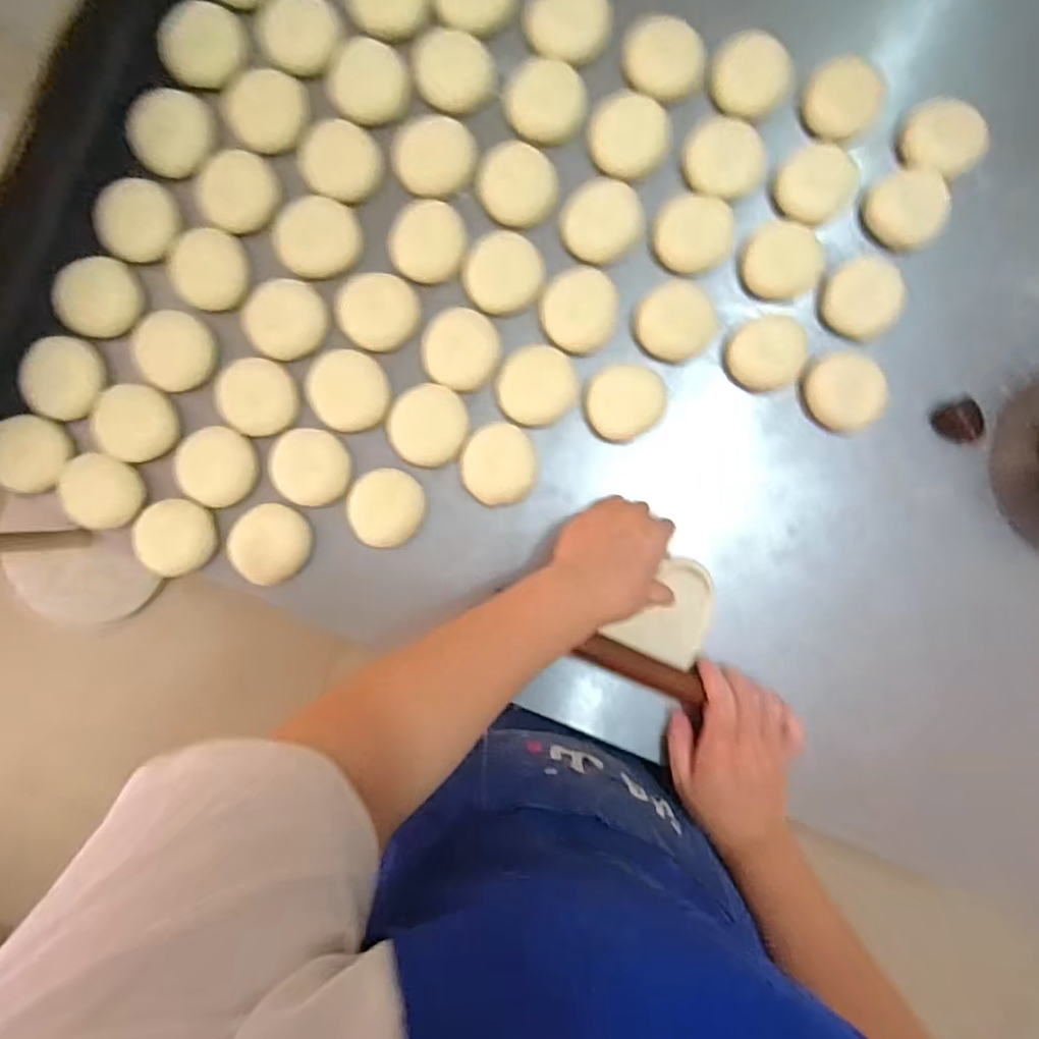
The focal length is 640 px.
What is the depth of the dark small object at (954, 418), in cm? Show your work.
Edges: (929, 420), (984, 420)
Real span: about 4.8 cm
Span in pixels = 984 - 929 = 55 px
Distance from the camera = focal length * real span / span in pixels = 640 * 4.8 / 55 = 55.9 cm
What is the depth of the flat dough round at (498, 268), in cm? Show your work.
Edges: (502, 230), (502, 316)
Real span: about 7.3 cm
Span in pixels = 316 - 230 = 86 px
Distance from the camera = focal length * real span / span in pixels = 640 * 7.3 / 86 = 54.3 cm
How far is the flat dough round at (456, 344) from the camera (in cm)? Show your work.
Edges: (461, 307), (461, 392)
Real span: about 7.3 cm
Span in pixels = 392 - 307 = 85 px
Distance from the camera = focal length * real span / span in pixels = 640 * 7.3 / 85 = 55.0 cm
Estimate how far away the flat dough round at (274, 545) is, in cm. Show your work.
Edges: (225, 545), (312, 545)
Real span: about 7.5 cm
Span in pixels = 312 - 225 = 87 px
Distance from the camera = focal length * real span / span in pixels = 640 * 7.5 / 87 = 55.2 cm
